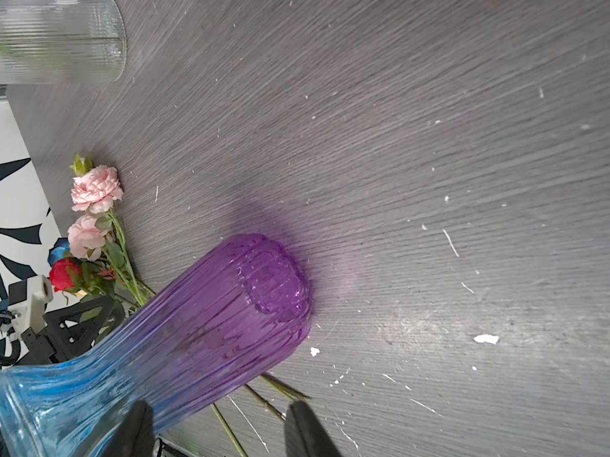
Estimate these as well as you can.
Operator: Is the spot at pixel (279, 217) more than 41 centimetres from where the picture was taken?
(1) No (2) Yes
Robot: 1
Operator: Is the spot at pixel (311, 190) more than 60 centimetres from where the picture was taken?
(1) No (2) Yes
Robot: 1
Operator: Is the spot at pixel (191, 72) more than 13 centimetres from where the picture was taken?
(1) No (2) Yes
Robot: 2
Operator: Is the spot at pixel (204, 135) more than 17 centimetres from where the picture was taken?
(1) No (2) Yes
Robot: 2
Operator: Is the spot at pixel (301, 72) more than 19 centimetres from where the picture was taken?
(1) Yes (2) No
Robot: 1
Operator: Is the spot at pixel (344, 285) more than 70 centimetres from where the picture was taken?
(1) Yes (2) No
Robot: 2
Operator: Depth of the spot at pixel (1, 372) from the viewer?
(1) 24.0 centimetres (2) 16.8 centimetres
Robot: 2
Operator: Between the spot at pixel (344, 285) and the spot at pixel (301, 72), what's the distance?
(1) 5.5 centimetres (2) 9.1 centimetres (3) 15.1 centimetres
Robot: 3
